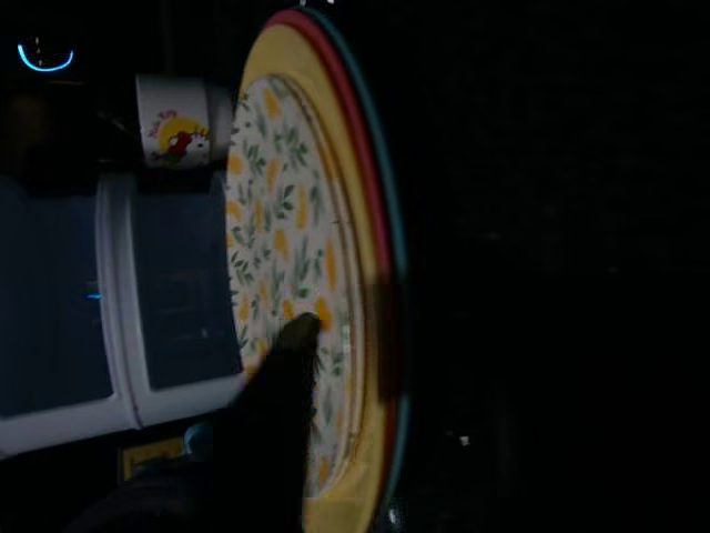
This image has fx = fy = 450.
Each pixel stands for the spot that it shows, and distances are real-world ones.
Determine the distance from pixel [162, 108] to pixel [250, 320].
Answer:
approx. 10.0 in
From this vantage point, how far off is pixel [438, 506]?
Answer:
approx. 5.4 in
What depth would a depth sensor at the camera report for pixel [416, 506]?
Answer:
approx. 5.9 in
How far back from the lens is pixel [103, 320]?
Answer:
approx. 12.8 in
